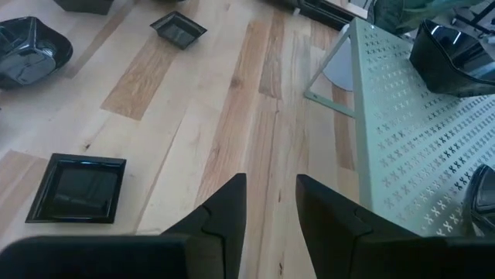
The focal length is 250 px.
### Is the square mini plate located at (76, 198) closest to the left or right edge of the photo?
Left.

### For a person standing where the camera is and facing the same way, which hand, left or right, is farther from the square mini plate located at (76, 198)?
Right.

